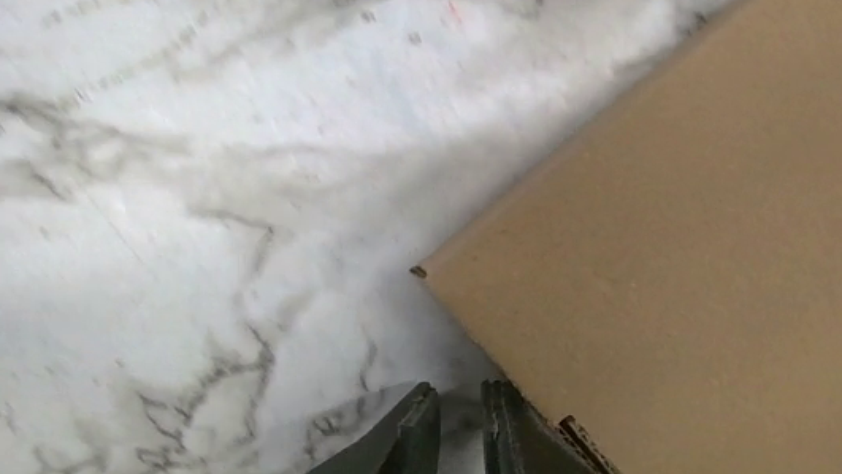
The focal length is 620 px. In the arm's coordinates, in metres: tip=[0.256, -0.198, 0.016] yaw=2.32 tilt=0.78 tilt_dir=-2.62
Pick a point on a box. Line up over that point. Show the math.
Box: pixel (738, 281)
Spot straight below the gripper: (459, 390)
Offset right in the picture ≈ 0.063 m
Offset up in the picture ≈ 0.026 m
Picture right, in the arm's axes = (cos(yaw), sin(yaw)) = (cos(2.32), sin(2.32)) = (-0.681, 0.732)
Picture up, in the arm's axes = (-sin(yaw), cos(yaw)) = (-0.732, -0.681)
Move = offset right * picture right + offset up * picture up = 0.063 * (-0.681, 0.732) + 0.026 * (-0.732, -0.681) = (-0.062, 0.028) m
Target = tip + move = (0.256, -0.198) + (-0.062, 0.028) = (0.194, -0.170) m
Distance to move = sqrt((-0.062)^2 + 0.028^2) = 0.068 m
Already lined up (within 0.02 m)? 0.068 >= 0.02, so no
